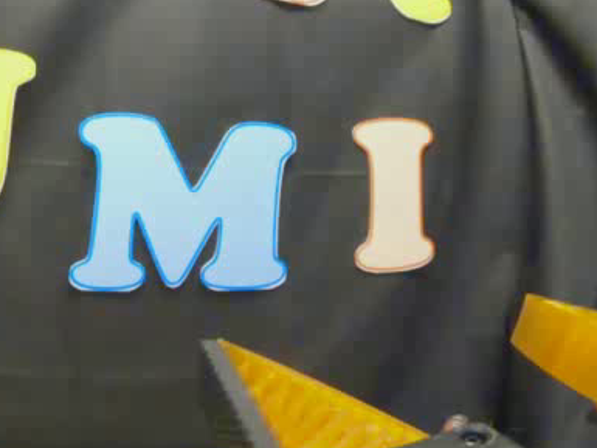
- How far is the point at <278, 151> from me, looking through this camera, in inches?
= 33.6
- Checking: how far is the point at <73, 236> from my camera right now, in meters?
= 0.738
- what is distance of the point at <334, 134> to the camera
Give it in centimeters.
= 90.6
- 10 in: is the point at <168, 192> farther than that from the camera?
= Yes
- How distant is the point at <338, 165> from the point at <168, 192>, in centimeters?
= 32.2
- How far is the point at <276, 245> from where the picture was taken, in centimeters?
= 87.9
